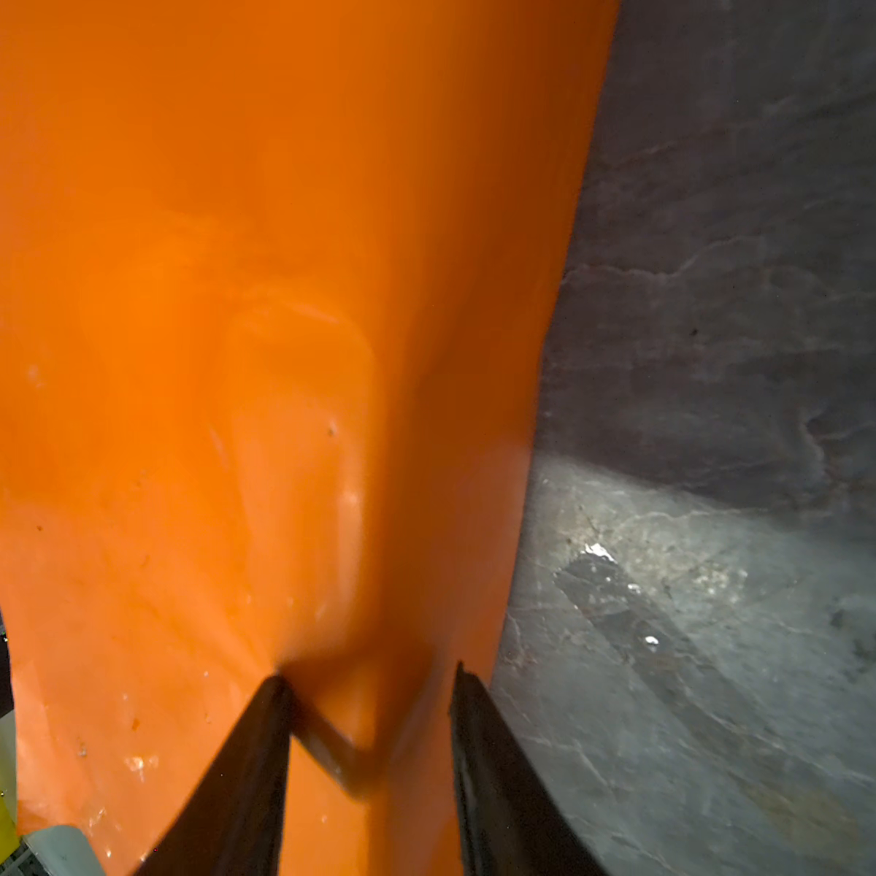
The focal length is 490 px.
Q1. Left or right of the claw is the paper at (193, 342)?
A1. left

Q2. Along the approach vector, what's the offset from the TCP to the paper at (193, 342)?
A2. 0.7cm

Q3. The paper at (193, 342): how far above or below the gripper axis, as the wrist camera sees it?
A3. up by 6.5cm

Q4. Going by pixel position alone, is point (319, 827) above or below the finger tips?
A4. below

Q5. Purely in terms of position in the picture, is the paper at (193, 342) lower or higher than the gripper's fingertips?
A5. higher

